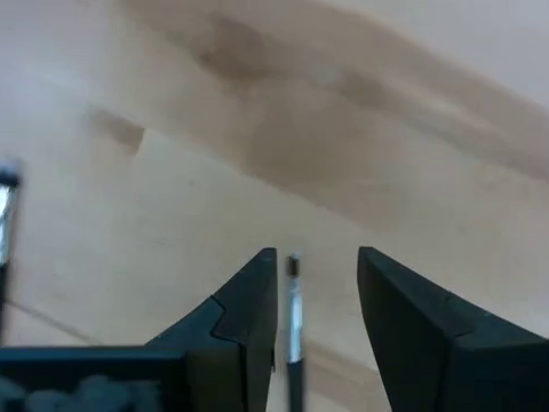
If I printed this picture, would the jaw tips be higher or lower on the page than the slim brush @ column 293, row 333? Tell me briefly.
In the picture, the jaw tips appear higher than the slim brush @ column 293, row 333.
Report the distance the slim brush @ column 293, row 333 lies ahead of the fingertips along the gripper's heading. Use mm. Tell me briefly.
14 mm more.
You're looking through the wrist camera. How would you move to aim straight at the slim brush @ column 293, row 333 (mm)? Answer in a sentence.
Jog 9 mm left and 36 mm down.
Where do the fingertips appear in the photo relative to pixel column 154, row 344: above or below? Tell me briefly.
The fingertips appear above pixel column 154, row 344 in the photo.
